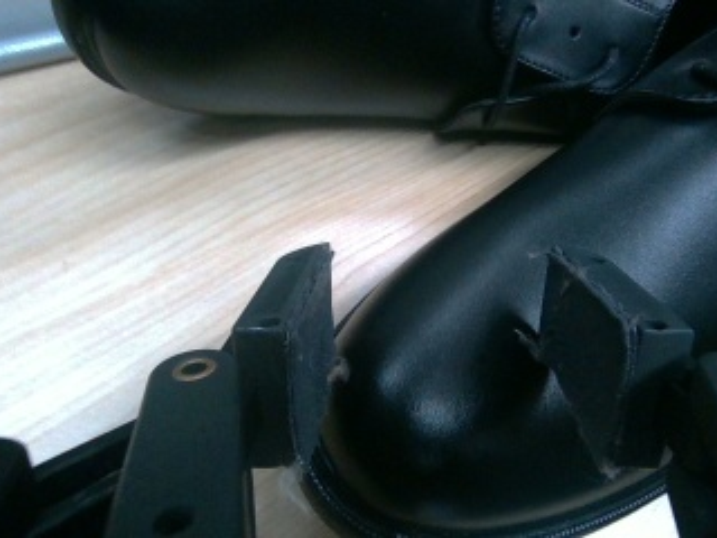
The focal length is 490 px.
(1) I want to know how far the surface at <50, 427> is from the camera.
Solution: In camera coordinates, the surface at <50, 427> has a depth of 13.4 centimeters.
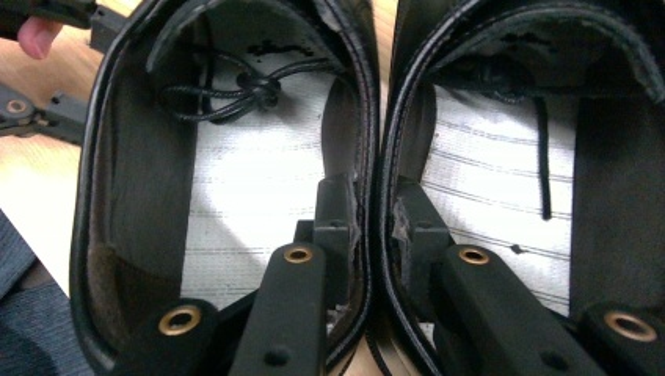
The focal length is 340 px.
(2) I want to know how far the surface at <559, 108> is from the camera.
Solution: In camera coordinates, the surface at <559, 108> has a depth of 18.2 centimeters.
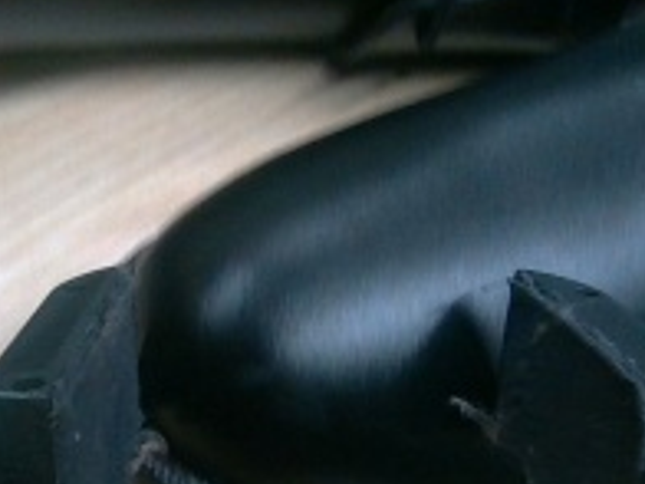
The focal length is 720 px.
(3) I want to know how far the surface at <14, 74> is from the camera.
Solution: In camera coordinates, the surface at <14, 74> has a depth of 17.3 centimeters.
